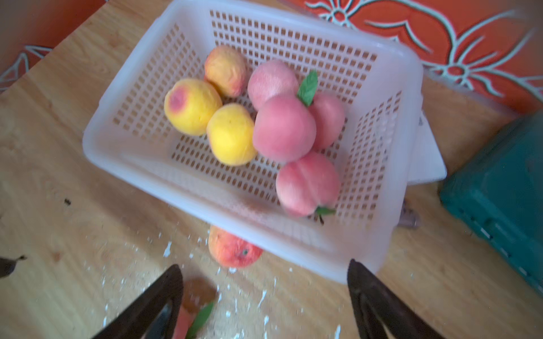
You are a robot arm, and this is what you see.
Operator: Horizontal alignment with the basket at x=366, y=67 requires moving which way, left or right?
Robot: right
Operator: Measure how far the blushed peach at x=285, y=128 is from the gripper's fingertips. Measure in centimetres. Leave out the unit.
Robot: 13.8
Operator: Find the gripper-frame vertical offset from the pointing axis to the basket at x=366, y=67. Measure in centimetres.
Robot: up: 8.4
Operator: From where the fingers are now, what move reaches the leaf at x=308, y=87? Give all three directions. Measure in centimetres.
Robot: right: 4.4, up: 6.6 and forward: 15.7
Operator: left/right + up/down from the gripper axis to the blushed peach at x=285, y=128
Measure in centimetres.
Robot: right: 1.9 and up: 3.1
